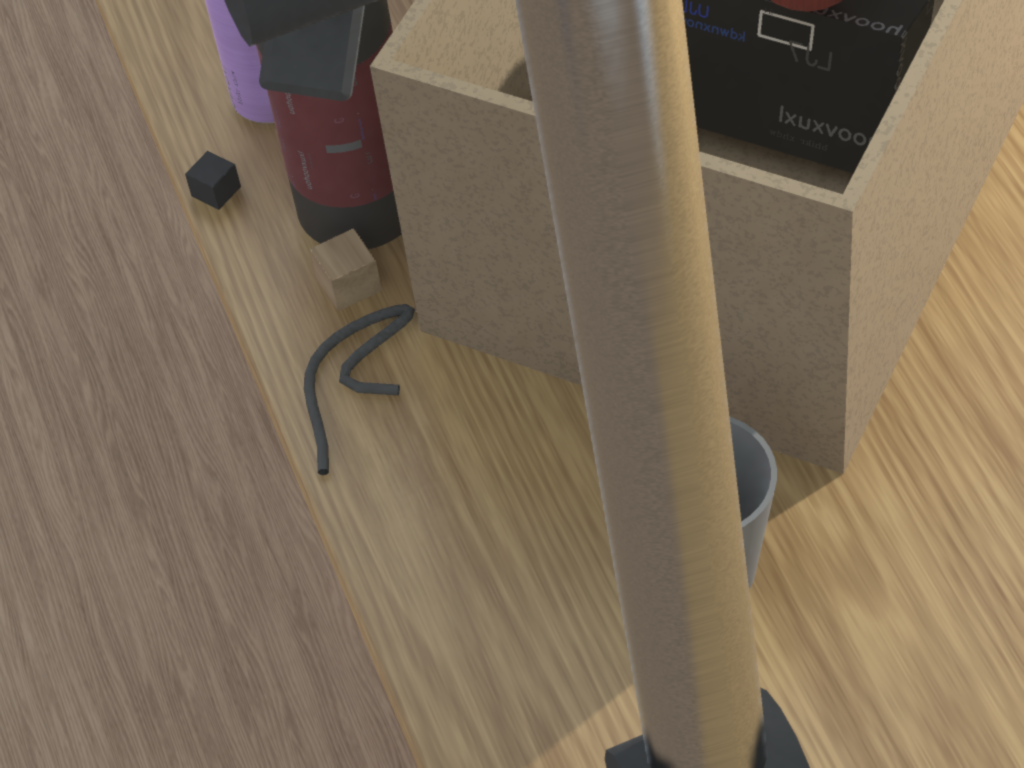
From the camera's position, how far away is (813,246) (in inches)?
47.55

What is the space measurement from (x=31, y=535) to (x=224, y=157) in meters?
0.814

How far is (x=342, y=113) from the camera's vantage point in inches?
54.30

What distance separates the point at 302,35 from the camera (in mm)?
1059

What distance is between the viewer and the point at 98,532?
88.35 inches

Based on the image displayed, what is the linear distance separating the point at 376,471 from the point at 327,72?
1.197 feet

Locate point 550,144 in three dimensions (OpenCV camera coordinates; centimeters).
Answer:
(1.2, -7.3, 75.8)

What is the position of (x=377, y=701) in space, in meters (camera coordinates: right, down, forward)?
(-0.114, 0.270, 2.115)

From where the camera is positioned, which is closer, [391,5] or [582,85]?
[582,85]

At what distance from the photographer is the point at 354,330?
4.702ft

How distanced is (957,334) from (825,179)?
0.135 meters

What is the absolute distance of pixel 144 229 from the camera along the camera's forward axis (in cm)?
245.5

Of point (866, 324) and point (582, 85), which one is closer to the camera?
point (582, 85)

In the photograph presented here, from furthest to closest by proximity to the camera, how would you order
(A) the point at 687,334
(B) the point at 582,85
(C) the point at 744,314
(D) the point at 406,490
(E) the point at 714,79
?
(E) the point at 714,79 → (D) the point at 406,490 → (C) the point at 744,314 → (A) the point at 687,334 → (B) the point at 582,85

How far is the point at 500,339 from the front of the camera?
55.19 inches

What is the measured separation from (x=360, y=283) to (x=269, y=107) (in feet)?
0.501

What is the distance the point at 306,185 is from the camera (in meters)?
1.437
